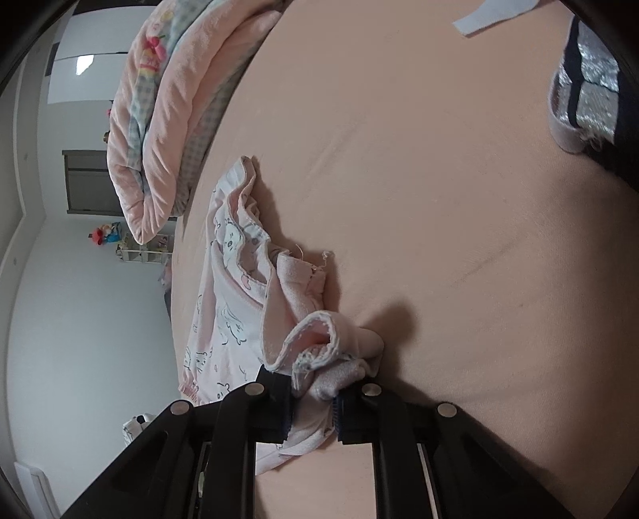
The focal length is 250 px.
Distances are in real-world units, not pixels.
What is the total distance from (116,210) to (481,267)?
348.1cm

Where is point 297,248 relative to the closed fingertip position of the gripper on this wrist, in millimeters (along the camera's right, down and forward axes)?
(-13, -52, 9)

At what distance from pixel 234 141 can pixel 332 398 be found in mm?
358

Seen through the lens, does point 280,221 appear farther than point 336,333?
Yes

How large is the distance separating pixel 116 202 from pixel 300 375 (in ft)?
10.962

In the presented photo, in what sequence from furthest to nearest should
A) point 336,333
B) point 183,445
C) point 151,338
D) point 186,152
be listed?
1. point 151,338
2. point 186,152
3. point 336,333
4. point 183,445

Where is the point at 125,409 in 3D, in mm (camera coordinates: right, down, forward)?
(-1673, 1152, 1406)

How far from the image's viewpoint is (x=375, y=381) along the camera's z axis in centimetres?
8.7

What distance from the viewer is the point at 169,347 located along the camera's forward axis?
1.930 meters

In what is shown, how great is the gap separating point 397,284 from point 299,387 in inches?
1.95

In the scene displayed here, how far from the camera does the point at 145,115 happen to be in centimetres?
43.8

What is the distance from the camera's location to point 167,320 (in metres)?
2.057

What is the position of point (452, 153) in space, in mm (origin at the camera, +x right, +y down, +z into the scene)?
(43, -40, 65)

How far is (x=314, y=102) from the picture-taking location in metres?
0.137

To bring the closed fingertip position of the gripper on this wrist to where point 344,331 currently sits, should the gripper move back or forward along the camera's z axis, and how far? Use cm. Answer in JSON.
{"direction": "back", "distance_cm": 5.2}

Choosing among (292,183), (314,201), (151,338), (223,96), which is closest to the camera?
(314,201)

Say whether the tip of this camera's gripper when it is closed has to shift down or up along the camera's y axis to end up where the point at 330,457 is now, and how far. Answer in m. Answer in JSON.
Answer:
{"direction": "down", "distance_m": 0.057}

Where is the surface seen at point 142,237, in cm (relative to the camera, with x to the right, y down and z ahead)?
(-62.5, -13.6, 70.7)

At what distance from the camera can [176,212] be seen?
860 millimetres

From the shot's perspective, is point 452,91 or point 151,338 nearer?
point 452,91

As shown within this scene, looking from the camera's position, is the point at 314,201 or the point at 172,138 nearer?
the point at 314,201

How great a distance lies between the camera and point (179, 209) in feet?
2.794

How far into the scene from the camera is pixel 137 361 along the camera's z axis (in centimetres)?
170.3

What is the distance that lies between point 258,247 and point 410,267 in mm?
105

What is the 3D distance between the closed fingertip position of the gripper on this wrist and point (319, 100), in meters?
0.151

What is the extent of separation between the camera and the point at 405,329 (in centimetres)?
7.8

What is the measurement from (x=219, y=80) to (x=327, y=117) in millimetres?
521
